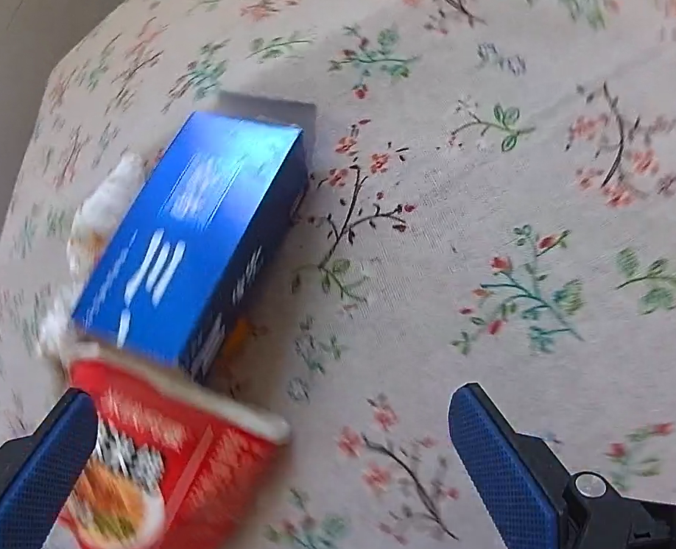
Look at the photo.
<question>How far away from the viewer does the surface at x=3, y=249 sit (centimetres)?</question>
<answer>Somewhere near 32.4 centimetres.</answer>
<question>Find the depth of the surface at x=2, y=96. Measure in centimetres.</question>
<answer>45.4 centimetres.</answer>
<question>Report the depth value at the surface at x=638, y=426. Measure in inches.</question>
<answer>Close to 5.0 inches.</answer>
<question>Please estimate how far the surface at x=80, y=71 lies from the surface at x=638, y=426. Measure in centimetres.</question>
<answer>About 45.9 centimetres.</answer>
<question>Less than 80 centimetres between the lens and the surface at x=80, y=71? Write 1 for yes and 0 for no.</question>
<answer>1</answer>
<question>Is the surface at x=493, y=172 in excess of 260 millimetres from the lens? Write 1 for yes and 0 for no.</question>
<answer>0</answer>
